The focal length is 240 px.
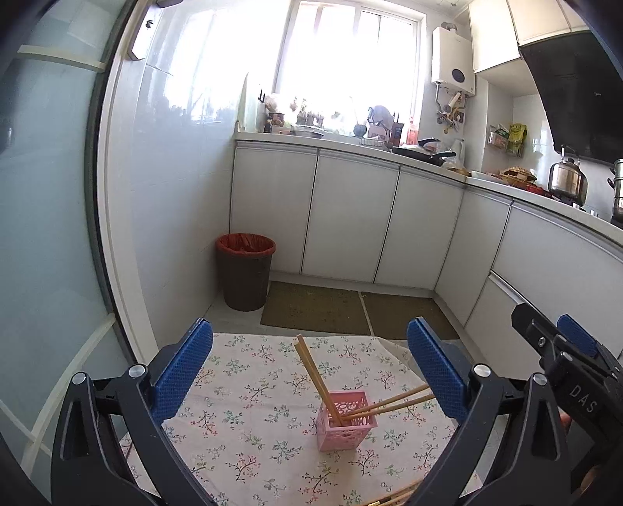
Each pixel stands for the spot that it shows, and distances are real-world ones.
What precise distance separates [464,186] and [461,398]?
4.418 ft

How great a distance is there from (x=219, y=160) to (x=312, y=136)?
69.2cm

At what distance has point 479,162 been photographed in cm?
125.6

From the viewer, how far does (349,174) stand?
108.4 centimetres

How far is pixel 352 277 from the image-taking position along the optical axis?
51.41 inches

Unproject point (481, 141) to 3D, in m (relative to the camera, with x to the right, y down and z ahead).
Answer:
(1.167, -0.770, 1.204)

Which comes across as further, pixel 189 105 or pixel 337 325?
pixel 337 325

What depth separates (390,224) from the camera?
1.175m

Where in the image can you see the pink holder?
(350,425)

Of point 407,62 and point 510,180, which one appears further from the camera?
point 407,62

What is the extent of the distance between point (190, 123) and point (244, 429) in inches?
31.50

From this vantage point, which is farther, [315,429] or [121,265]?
[315,429]

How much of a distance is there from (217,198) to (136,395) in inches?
39.98

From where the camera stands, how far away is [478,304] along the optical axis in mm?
891

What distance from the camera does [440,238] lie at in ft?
3.923

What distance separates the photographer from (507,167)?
3.896ft

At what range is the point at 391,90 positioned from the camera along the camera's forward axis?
1.447m

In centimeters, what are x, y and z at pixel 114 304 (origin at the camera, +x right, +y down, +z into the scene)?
(-30.2, 7.7, 27.1)
